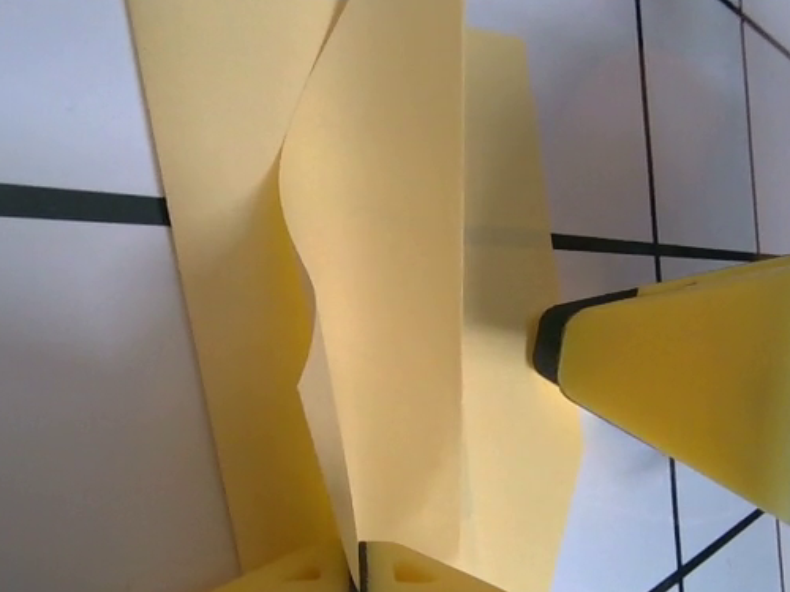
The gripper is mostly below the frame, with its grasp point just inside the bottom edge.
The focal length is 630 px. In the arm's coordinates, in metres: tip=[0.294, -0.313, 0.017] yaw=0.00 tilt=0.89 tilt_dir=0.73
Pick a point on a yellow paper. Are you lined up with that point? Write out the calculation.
Yellow paper: at (372, 177)
Going straight down, the gripper lands at: (319, 561)
Error right in the picture ≈ 0.008 m
Error up in the picture ≈ 0.064 m
Picture right, in the arm's axes = (cos(yaw), sin(yaw)) = (cos(0.00), sin(0.00)) = (1.000, 0.000)
Picture up, in the arm's axes = (-sin(yaw), cos(yaw)) = (0.000, 1.000)
Move = error right · picture right + error up · picture up = 0.008 · (1.000, 0.000) + 0.064 · (0.000, 1.000) = (0.008, 0.064) m
New position = tip + move = (0.294, -0.313) + (0.008, 0.064) = (0.302, -0.249) m
Distance to move = √(0.008² + 0.064²) = 0.064 m
Lined up (within 0.02 m)? 0.064 ≥ 0.02, so no
